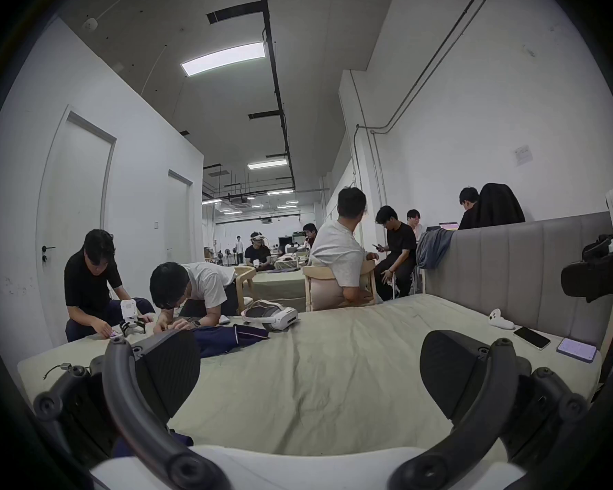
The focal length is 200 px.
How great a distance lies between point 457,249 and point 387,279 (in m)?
1.395

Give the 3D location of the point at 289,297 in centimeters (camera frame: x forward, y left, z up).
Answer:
(211.1, 18.5, -58.6)

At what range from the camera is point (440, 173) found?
2.304 m

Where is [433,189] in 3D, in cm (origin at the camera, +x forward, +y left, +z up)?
(255.7, -198.0, 85.7)

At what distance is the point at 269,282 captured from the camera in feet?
6.927

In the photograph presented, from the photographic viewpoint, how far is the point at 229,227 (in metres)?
7.158

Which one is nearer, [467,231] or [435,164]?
[467,231]

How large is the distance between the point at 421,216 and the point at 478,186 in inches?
54.78

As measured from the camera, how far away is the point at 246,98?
4.296m

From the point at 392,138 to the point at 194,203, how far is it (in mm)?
4331

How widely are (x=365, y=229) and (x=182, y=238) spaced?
3.858 m

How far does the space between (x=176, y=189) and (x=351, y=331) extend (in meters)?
3.559

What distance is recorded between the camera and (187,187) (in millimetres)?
3279

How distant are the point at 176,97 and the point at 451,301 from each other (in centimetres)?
663.9

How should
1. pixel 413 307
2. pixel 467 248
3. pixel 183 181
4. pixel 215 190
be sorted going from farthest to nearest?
1. pixel 215 190
2. pixel 183 181
3. pixel 413 307
4. pixel 467 248

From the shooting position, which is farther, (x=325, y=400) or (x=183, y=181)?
(x=183, y=181)

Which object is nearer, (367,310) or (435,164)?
(367,310)

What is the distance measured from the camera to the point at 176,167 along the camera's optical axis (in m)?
2.734

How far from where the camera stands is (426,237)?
1.000 meters

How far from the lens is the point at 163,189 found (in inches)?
95.34

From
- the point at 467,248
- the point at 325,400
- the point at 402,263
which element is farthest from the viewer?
the point at 402,263

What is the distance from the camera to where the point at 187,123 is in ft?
15.494

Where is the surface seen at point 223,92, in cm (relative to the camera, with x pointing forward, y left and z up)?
(384.9, 224.2, 405.0)
